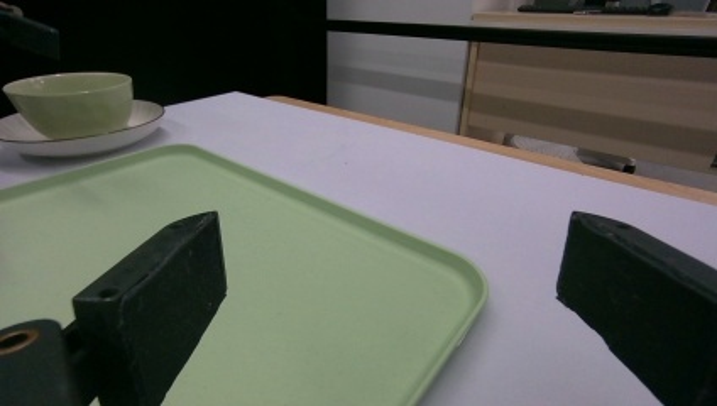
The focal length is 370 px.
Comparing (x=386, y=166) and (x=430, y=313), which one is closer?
(x=430, y=313)

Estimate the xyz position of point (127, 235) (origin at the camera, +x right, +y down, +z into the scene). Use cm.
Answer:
(-16.9, 2.4, 26.9)

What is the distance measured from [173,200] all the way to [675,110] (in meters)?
1.37

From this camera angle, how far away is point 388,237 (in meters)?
0.26

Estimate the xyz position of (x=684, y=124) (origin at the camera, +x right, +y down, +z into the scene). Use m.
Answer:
(0.972, -0.237, 1.083)

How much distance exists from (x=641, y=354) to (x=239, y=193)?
308 mm

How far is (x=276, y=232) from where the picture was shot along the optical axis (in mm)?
275

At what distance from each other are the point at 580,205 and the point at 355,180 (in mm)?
204

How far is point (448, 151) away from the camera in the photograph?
1.428 ft

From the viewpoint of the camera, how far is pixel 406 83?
1.79 m

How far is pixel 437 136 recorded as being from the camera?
539 mm

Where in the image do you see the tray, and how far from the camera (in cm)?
(254,254), 25.1 cm

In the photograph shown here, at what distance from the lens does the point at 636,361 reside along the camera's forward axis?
0.07m

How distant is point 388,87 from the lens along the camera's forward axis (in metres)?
1.85

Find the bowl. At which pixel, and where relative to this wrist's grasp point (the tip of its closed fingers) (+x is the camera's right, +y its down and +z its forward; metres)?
(71, 102), offset (-0.306, -0.114, 0.267)

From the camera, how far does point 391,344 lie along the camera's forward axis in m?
0.19

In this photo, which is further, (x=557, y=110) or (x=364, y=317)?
(x=557, y=110)

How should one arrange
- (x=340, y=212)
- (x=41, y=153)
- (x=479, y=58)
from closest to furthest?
1. (x=340, y=212)
2. (x=41, y=153)
3. (x=479, y=58)

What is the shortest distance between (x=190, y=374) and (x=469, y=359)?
13.3cm
